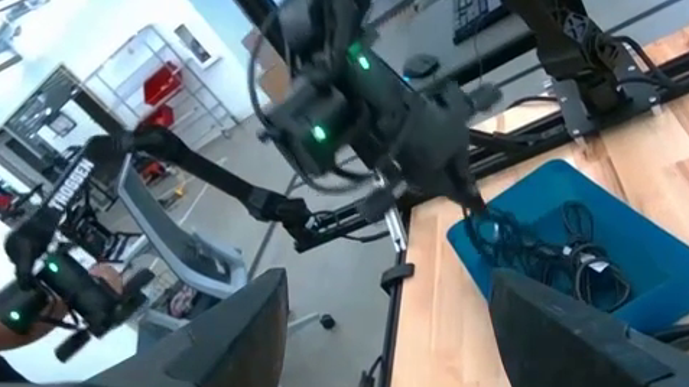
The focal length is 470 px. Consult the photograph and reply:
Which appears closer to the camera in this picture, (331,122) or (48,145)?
(331,122)

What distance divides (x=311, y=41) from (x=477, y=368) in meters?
0.409

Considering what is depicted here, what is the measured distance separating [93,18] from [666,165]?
593.7cm

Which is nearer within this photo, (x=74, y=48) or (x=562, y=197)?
(x=562, y=197)

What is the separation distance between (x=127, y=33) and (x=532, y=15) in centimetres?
570.0

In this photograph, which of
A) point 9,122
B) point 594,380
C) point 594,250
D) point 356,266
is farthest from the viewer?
point 9,122

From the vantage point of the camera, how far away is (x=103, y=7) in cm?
521.5

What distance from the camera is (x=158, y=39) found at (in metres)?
5.472

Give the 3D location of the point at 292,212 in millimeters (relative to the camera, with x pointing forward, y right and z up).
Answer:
(967, -107, -41)

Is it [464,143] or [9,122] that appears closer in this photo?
[464,143]

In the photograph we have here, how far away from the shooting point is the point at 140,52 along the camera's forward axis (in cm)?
548.1

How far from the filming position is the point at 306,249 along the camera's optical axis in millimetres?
1020

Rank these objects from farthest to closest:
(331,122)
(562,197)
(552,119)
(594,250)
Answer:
(552,119), (562,197), (594,250), (331,122)

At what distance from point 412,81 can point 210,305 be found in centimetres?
117.7

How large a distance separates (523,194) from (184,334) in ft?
2.118

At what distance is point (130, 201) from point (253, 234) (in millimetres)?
1924

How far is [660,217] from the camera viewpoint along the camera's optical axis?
54.2cm

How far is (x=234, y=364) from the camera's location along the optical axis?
0.223 ft

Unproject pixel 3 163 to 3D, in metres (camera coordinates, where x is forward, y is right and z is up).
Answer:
(4.942, -3.592, 0.310)

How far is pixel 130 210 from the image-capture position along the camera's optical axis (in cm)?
161.6

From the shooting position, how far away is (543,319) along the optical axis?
81 millimetres

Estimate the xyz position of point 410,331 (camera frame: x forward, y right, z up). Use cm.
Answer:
(65.1, 9.4, -19.4)

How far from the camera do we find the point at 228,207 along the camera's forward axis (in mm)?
4339
